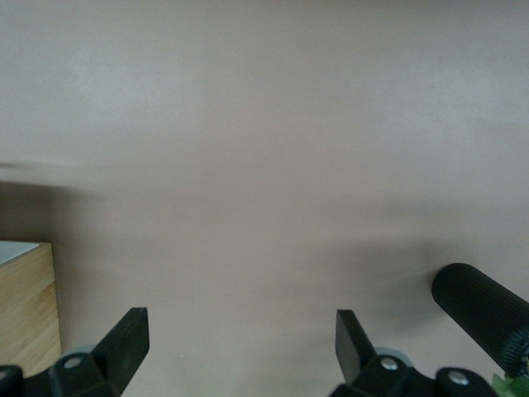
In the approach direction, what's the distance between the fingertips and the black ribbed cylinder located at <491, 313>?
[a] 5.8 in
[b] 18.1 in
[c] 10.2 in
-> [c]
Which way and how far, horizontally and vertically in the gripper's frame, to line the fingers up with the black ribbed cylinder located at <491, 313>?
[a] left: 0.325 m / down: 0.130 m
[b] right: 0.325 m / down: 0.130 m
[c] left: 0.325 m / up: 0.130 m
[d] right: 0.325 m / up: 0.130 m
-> [b]
